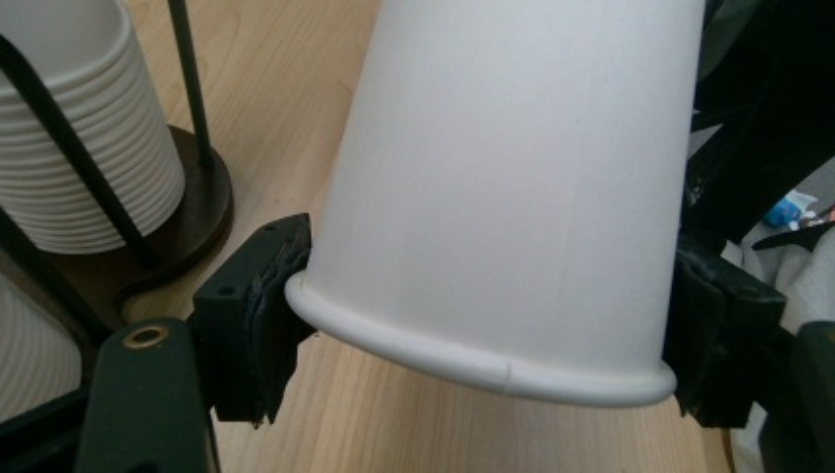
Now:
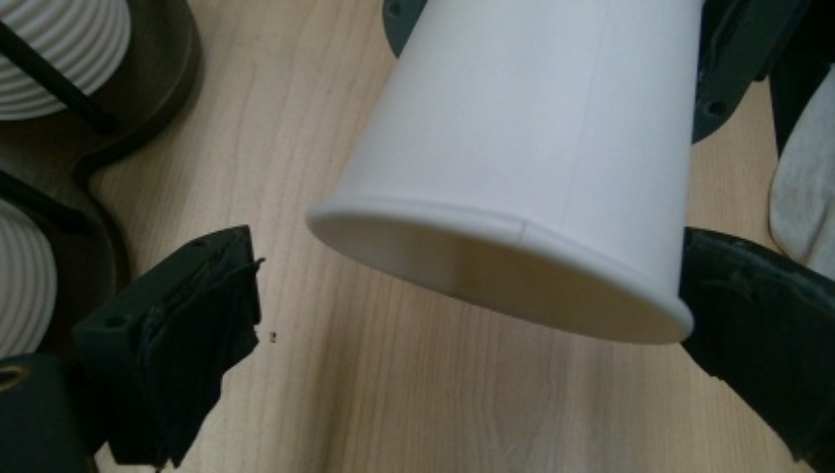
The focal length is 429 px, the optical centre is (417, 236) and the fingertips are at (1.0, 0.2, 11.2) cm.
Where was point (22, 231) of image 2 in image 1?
[64, 342]
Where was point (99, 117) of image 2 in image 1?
[146, 254]
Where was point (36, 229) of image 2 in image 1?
[72, 342]
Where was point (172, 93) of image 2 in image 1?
[206, 239]
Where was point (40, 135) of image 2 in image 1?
[97, 268]
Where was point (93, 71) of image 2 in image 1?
[151, 220]
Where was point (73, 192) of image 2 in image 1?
[110, 313]
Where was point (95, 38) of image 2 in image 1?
[159, 196]
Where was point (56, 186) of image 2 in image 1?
[97, 308]
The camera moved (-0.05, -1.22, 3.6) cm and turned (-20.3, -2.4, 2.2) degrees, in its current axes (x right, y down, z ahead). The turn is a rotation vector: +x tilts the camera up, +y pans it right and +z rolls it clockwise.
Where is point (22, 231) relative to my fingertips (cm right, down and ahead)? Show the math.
Same point in image 1: (64, 342)
Lens distortion: small
Corrected for the turn = (64, 342) rotated by (20.3, 2.4, -2.2) degrees = (103, 199)
Disparity in x = 103 - 22 = 81 px
Pixels from centre = 103 - 417 = -314 px
Depth = (focal length · move right - pixels from centre · move ahead) / disparity = (429 · (-0.05) - (-314) · 3.6) / 81 = (-21.45 - (-1130.4)) / 81 = 1108.95 / 81 = 13.7 cm
Right of the camera ≈ -12.8 cm
Down from the camera ≈ -0.2 cm
From the fingertips = (right, down, depth) - fingertips = (-12.8, -0.2, 13.7) - (1.0, 0.2, 11.2) = (-13.8, -0.4, 2.5) cm
Between the fingers? no
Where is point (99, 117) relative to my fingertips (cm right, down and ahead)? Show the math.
Same point in image 1: (146, 254)
Lens distortion: small
Corrected for the turn = (146, 254) rotated by (20.3, 2.4, -2.2) degrees = (157, 110)
Disparity in x = 157 - 99 = 58 px
Pixels from centre = 157 - 417 = -260 px
Depth = (focal length · move right - pixels from centre · move ahead) / disparity = (429 · (-0.05) - (-260) · 3.6) / 58 = (-21.45 - (-936)) / 58 = 914.55 / 58 = 15.8 cm
Right of the camera ≈ -11.9 cm
Down from the camera ≈ -4.5 cm
From the fingertips = (right, down, depth) - fingertips = (-11.9, -4.5, 15.8) - (1.0, 0.2, 11.2) = (-12.9, -4.7, 4.6) cm
Between the fingers? no
